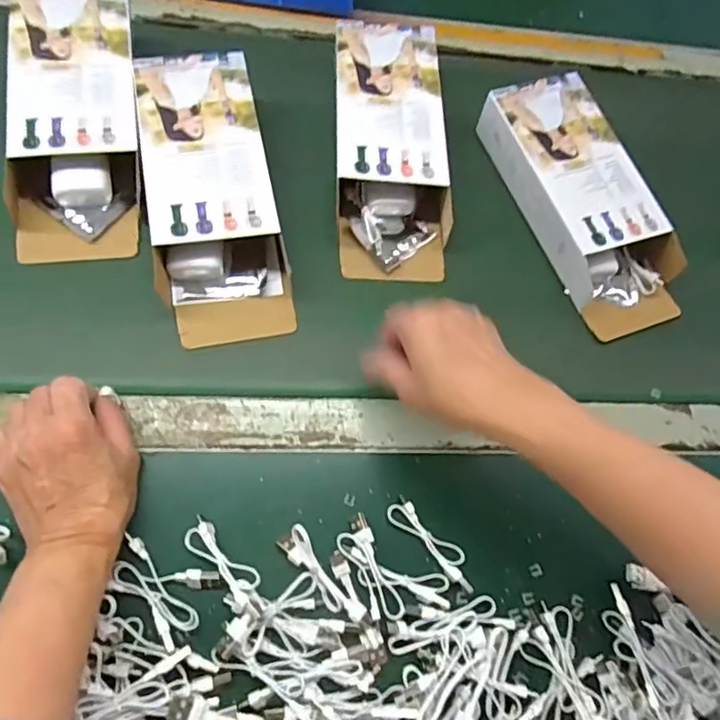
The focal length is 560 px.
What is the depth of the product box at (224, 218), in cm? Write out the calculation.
Edge pixels: (187, 54), (232, 343)
Real size: about 24.1 cm
Size in pixels = sqrt((232 - 187)^2 + (343 - 54)^2) = 292 px
Distance = focal length * real size / size in pixels = 560 * 24.1 / 292 = 46.2 cm
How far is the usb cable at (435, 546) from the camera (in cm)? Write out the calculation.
Edge pixels: (387, 507), (473, 590)
Real size: about 8.6 cm
Size in pixels = sqrt((473 - 387)^2 + (590 - 507)^2) = 120 px
Distance = focal length * real size / size in pixels = 560 * 8.6 / 120 = 40.1 cm
